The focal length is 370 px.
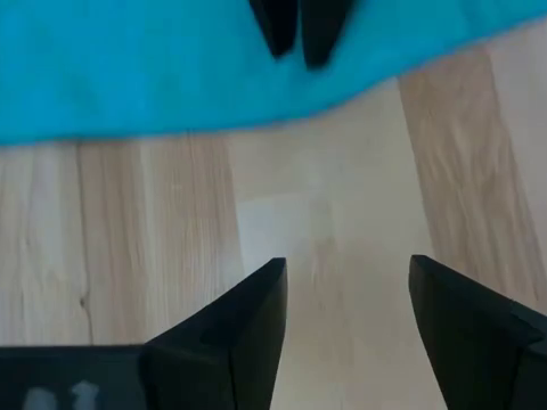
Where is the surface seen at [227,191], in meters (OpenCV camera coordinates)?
(-0.021, -0.006, 0.179)

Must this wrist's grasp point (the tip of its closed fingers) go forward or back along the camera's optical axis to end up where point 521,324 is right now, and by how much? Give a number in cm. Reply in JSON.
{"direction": "back", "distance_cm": 4.8}

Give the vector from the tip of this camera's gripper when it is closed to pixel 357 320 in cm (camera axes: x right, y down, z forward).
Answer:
(1.6, 3.1, 5.2)

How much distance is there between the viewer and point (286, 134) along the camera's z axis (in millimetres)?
179

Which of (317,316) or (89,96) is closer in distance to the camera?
(317,316)

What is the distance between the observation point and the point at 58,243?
0.19 m

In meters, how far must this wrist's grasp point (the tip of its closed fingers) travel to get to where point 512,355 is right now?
0.06

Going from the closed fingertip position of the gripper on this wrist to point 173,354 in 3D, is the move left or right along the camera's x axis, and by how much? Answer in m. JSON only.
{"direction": "left", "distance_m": 0.032}

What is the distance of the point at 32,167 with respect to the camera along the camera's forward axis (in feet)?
0.65

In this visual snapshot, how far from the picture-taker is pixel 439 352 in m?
0.08

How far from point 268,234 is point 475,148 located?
0.10 meters

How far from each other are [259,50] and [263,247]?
9.9cm

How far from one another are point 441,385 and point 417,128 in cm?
12.1

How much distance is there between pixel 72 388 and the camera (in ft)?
0.12

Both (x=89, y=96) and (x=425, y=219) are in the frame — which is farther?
(x=89, y=96)

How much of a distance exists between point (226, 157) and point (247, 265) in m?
0.05

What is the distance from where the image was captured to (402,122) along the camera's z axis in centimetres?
17.1

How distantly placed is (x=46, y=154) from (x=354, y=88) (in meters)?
0.16

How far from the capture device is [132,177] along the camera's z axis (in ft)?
0.62

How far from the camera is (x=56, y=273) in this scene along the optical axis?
187 millimetres

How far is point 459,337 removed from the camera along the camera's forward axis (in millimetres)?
72

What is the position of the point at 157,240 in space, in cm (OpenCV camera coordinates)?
(-5.4, 1.7, 18.1)

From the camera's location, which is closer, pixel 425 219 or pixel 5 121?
pixel 425 219

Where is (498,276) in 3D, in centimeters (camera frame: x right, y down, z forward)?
(9.9, 3.2, 15.3)

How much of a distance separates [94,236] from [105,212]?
0.041 feet
